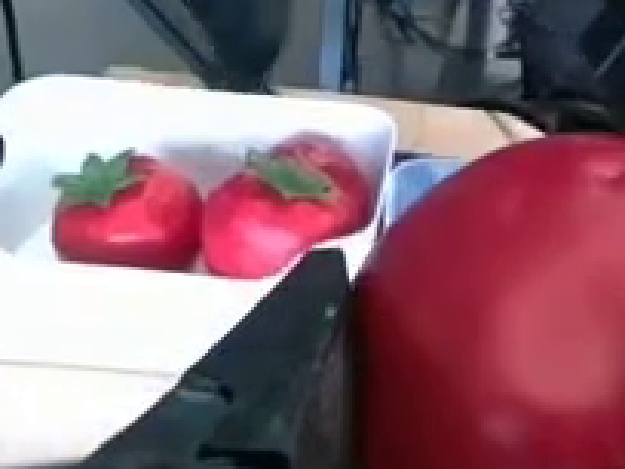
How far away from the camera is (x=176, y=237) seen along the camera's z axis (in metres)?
0.488

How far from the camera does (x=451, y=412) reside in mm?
96

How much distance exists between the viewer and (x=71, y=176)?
1.678 feet

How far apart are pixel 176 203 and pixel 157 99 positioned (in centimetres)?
7.6

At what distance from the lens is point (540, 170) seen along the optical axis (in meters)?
0.105

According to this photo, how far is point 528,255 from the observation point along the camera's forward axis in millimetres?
98

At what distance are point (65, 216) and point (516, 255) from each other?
1.377 feet

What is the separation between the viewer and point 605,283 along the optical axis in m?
0.095

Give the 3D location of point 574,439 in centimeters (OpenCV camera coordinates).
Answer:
(2.4, 1.9, 9.1)

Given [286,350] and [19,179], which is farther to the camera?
[19,179]

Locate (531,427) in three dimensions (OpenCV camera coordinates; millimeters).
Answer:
(20, 18, 92)

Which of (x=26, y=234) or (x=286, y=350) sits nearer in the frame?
(x=286, y=350)

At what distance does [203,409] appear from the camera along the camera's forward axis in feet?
0.251

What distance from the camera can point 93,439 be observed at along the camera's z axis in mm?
447

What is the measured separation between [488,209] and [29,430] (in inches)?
15.06

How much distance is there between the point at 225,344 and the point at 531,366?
28 mm

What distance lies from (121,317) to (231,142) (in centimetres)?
11.7

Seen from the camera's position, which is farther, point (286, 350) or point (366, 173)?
point (366, 173)

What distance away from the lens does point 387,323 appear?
0.103 meters

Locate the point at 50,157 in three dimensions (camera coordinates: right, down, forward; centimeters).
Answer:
(-12.9, -4.0, 54.8)
